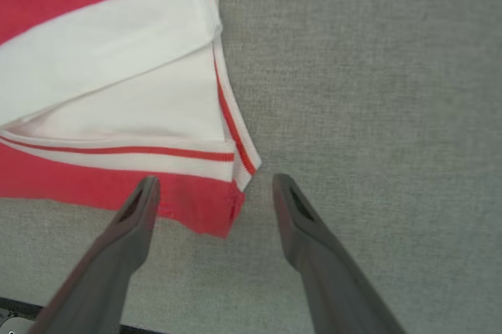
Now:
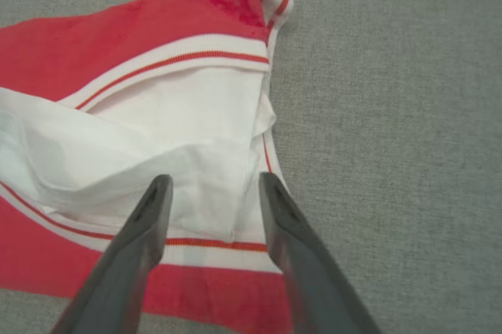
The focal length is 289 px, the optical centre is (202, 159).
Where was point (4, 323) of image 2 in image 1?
[1, 219]
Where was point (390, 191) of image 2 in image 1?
[345, 54]
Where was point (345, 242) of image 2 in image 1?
[295, 111]
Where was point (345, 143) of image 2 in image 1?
[298, 5]
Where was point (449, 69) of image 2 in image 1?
out of view
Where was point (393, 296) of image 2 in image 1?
[340, 158]
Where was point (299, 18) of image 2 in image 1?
out of view
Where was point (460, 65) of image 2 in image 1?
out of view
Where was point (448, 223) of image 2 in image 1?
[402, 82]
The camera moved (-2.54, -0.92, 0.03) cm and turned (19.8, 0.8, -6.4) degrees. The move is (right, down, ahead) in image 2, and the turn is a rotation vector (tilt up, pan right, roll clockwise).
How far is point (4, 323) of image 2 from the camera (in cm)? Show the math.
Match in image 1: (1, 219)
Lens distortion: small
Corrected for the turn = (1, 219) rotated by (-19.8, -0.8, 6.4) degrees = (-45, 309)
Parallax in x = -45 - 4 = -49 px
Pixels from centre = -45 - 202 = -247 px
Depth = (focal length * move right - pixels from centre * move ahead) / parallax = (289 * (-2.54) - (-247) * 0.03) / (-49) = (-734.06 - (-7.41)) / (-49) = -726.65 / (-49) = 14.8 cm
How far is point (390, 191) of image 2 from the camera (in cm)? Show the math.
Match in image 1: (345, 54)
Lens distortion: small
Corrected for the turn = (345, 54) rotated by (-19.8, -0.8, 6.4) degrees = (338, 173)
Parallax in x = 338 - 390 = -52 px
Pixels from centre = 338 - 202 = 136 px
Depth = (focal length * move right - pixels from centre * move ahead) / parallax = (289 * (-2.54) - 136 * 0.03) / (-52) = (-734.06 - 4.08) / (-52) = -738.14 / (-52) = 14.2 cm
